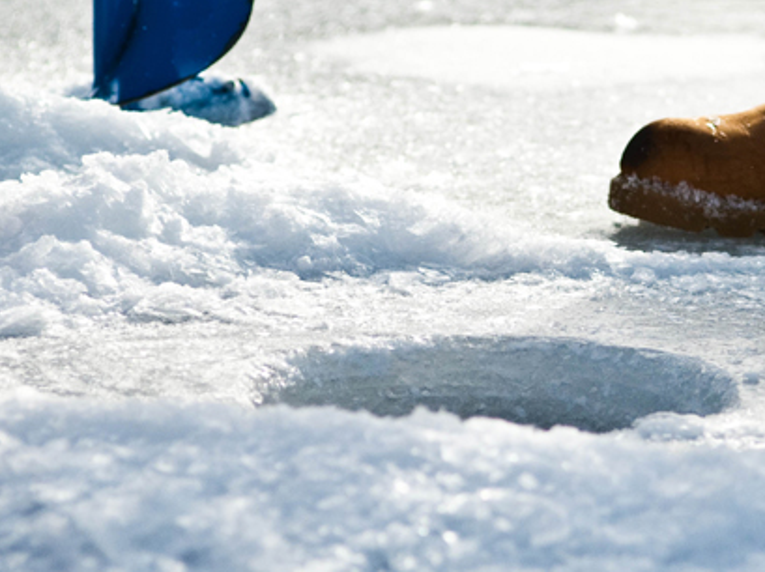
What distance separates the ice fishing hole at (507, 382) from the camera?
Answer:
It's roughly 1.21 metres from the lens.
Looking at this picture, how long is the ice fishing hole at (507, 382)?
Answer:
Probably 0.22 metres.
